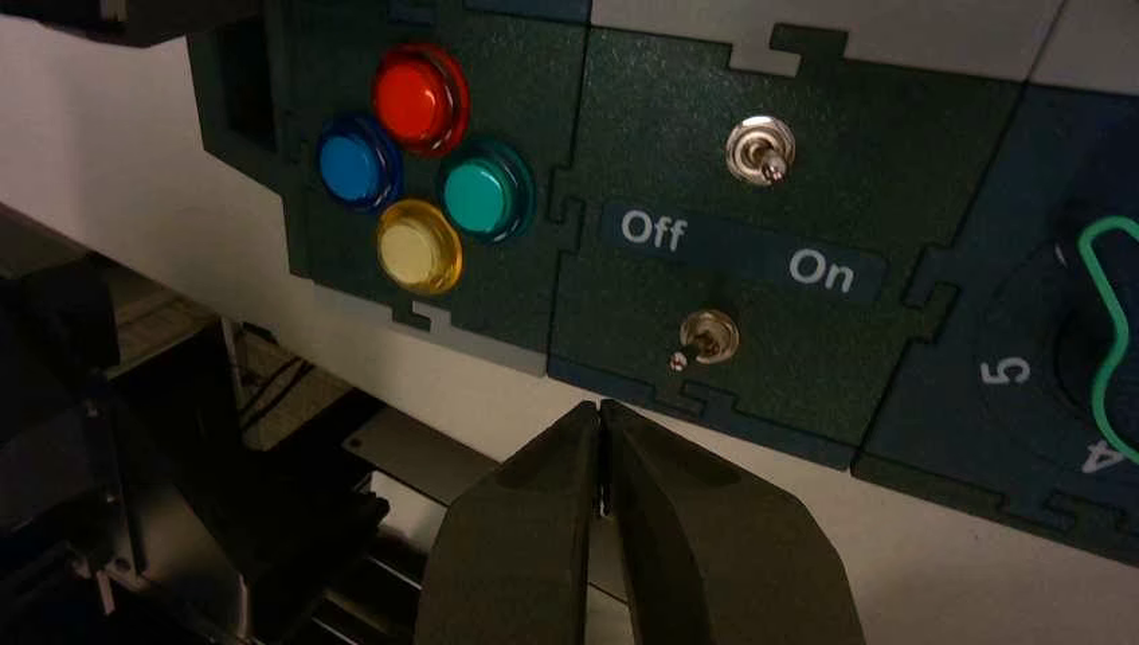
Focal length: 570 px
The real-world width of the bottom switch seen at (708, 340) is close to 2 centimeters.
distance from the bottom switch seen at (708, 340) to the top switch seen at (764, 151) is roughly 5 centimeters
